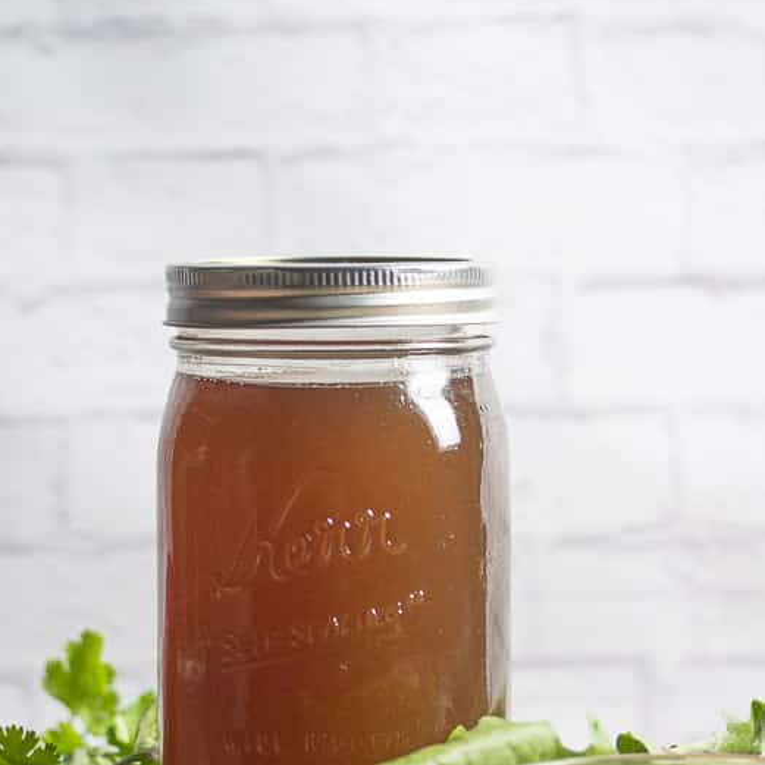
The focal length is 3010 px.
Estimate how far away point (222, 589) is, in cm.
83.8
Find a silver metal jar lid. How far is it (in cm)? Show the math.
Pixel: (336, 298)
Opposite edges: (169, 295), (492, 298)
Size in the image = √((492 - 169)² + (298 - 295)²) = 323 px
Real size ≈ 9.0 cm
Distance = focal length × real size / size in the image = 3010 × 9.0 / 323 = 83.9 cm
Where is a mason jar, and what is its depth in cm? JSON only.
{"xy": [326, 530], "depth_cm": 82.6}
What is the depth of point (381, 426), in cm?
83.3
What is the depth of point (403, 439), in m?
0.834
